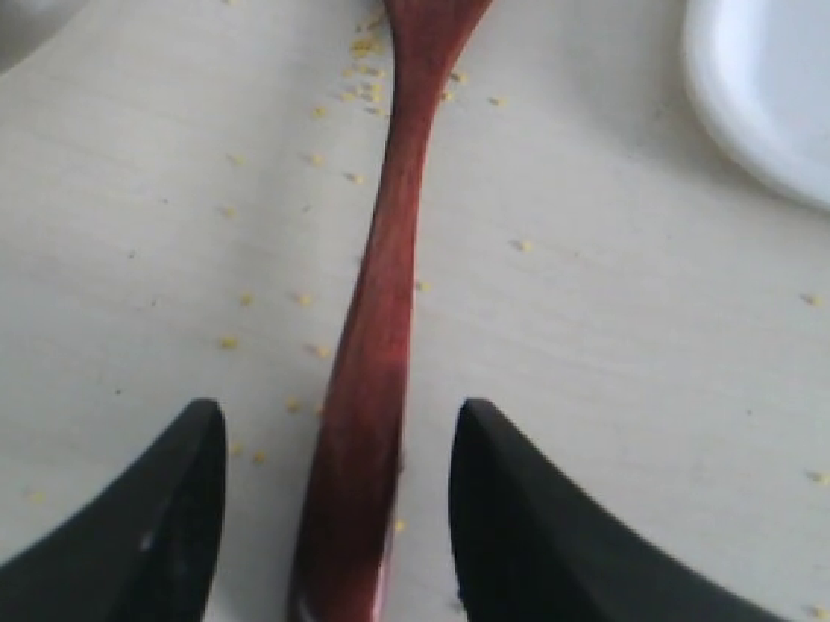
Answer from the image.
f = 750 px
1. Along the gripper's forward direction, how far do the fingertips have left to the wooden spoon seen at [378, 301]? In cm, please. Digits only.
2.9
